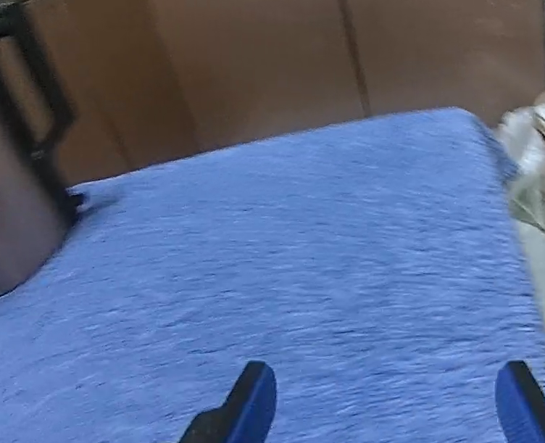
Which is further into the scene, the surface at (543, 284) or the surface at (3, 257)?
A: the surface at (543, 284)
B: the surface at (3, 257)
-> A
Is the surface at (521, 337) nearer the camera than the surface at (500, 180), or is it the reverse?
A: the surface at (521, 337)
B: the surface at (500, 180)
-> A
Find which of the surface at (288, 119) and the surface at (527, 22) lies farther from the camera.
A: the surface at (527, 22)
B: the surface at (288, 119)
-> B
Tell me how far it is between the surface at (521, 337) and the surface at (500, 180).
A: 197 mm
B: 139 mm
-> B
What is the depth value of the surface at (475, 49)?
A: 873 mm
B: 444 mm
-> A
